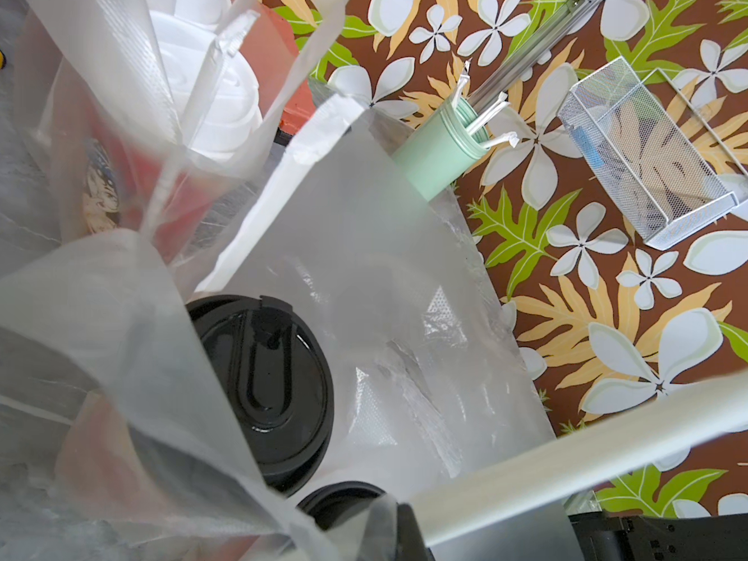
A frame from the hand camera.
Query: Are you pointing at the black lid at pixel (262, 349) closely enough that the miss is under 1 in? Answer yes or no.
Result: No.
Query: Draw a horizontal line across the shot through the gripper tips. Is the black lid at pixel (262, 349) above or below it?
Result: In the shot, the black lid at pixel (262, 349) is above the gripper tips.
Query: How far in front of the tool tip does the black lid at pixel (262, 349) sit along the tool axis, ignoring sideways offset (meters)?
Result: 0.067 m or so.
